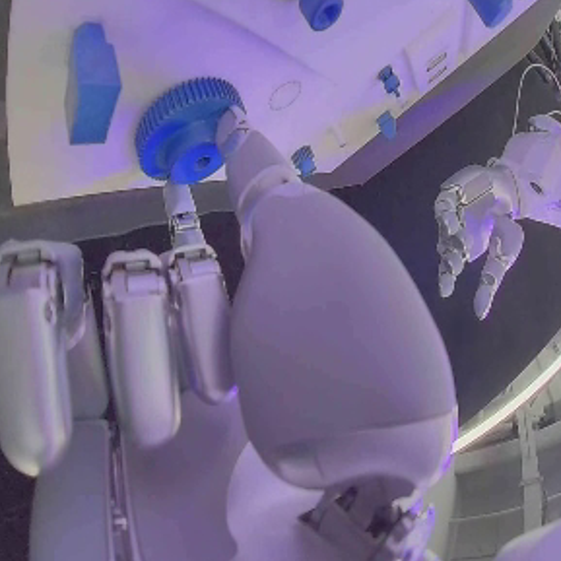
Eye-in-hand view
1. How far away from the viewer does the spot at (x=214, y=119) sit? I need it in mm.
The camera is 114 millimeters from the spot at (x=214, y=119).
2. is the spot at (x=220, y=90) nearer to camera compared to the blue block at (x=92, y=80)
nope
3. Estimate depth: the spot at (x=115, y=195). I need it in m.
I'd say 0.153 meters.
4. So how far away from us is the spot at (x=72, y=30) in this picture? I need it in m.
Close to 0.047 meters.
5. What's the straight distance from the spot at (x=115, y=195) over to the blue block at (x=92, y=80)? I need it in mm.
Estimated: 124 millimeters.
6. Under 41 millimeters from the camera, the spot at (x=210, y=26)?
nope
